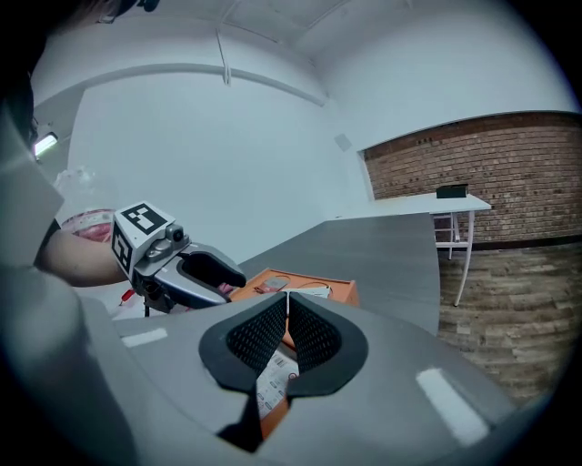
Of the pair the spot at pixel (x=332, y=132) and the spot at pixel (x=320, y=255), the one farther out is the spot at pixel (x=332, y=132).
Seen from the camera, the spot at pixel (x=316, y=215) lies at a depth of 1.11 metres.
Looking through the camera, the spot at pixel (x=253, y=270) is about 0.58 metres away.
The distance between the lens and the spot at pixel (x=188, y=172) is 0.57 metres.
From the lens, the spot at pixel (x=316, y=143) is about 1.18 metres away.
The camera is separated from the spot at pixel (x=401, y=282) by 0.26 metres.
